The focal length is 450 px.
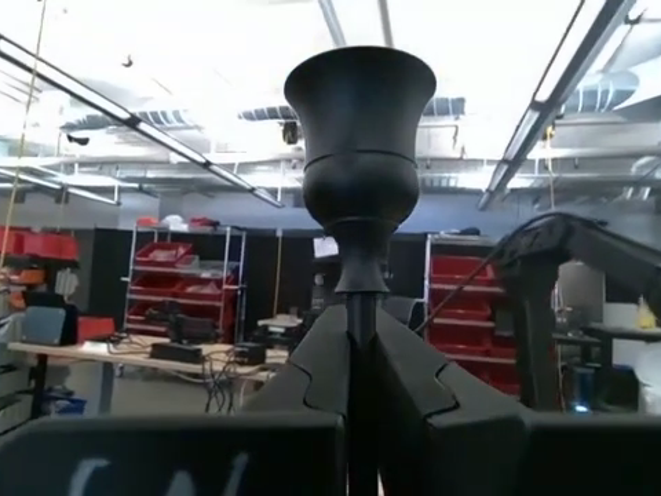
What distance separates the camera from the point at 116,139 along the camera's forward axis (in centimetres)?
470.9

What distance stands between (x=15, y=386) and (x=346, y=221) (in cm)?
302.3

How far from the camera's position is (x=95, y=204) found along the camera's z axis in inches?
206.72

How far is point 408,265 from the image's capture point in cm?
464.7

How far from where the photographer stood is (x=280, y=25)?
3.086 meters

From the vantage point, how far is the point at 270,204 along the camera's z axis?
5265 mm

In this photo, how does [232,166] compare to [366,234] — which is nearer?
[366,234]

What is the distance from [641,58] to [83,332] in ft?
14.248

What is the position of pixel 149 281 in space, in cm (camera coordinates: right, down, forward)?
(-199.6, 37.1, 482.7)

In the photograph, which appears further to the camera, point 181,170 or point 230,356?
point 181,170

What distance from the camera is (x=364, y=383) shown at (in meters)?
0.085

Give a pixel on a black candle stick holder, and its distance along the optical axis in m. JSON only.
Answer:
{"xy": [360, 102], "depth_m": 0.091}

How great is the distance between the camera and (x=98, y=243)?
16.501 feet

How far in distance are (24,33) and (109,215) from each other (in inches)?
100.28

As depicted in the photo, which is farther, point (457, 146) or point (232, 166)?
point (232, 166)

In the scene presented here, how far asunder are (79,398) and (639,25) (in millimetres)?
4726

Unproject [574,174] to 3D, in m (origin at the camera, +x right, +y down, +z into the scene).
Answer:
(2.569, -0.776, 4.755)

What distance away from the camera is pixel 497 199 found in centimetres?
503.6
